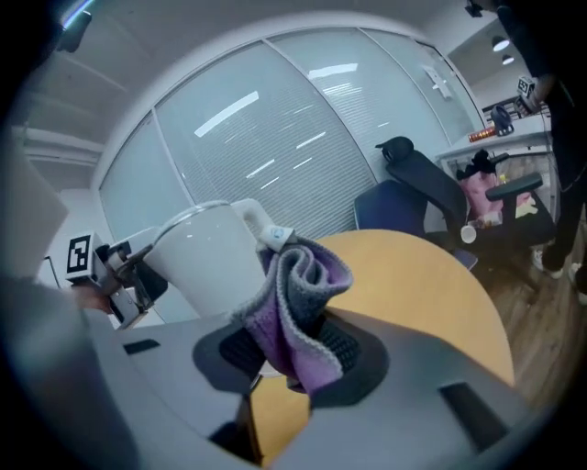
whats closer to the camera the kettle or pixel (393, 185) Pretty sure it's the kettle.
